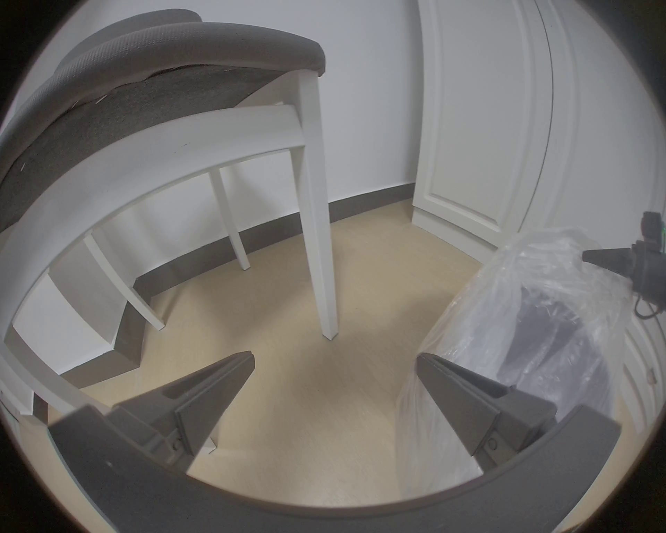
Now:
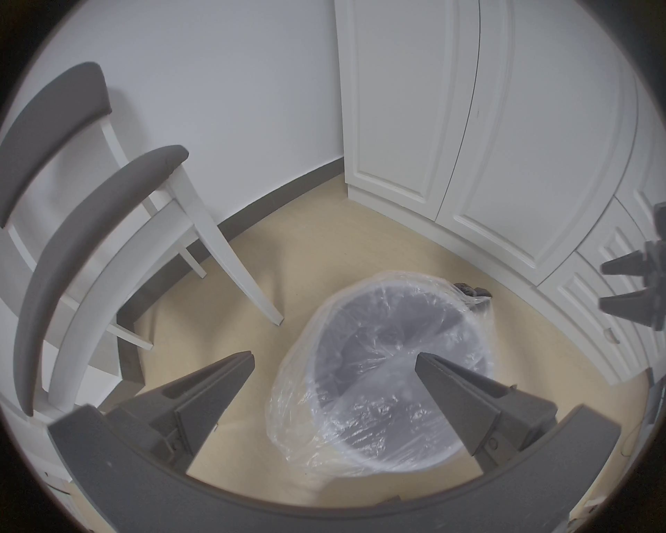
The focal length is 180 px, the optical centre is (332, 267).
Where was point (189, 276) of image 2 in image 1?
[230, 265]
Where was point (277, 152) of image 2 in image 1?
[350, 163]
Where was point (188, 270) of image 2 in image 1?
[232, 258]
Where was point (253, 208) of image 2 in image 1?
hidden
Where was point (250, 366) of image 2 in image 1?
on the gripper
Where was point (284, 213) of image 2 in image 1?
[345, 225]
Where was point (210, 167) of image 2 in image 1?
[284, 157]
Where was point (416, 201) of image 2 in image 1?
[490, 230]
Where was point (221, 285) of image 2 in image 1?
[265, 281]
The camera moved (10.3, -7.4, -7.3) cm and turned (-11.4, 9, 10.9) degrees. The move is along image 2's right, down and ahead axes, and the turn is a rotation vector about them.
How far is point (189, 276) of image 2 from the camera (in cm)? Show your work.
In image 1: (230, 265)
Lens distortion: too large to triangulate
Estimated depth: about 58.9 cm
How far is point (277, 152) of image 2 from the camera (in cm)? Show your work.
In image 1: (350, 163)
Lens distortion: too large to triangulate
Estimated depth: about 63.3 cm
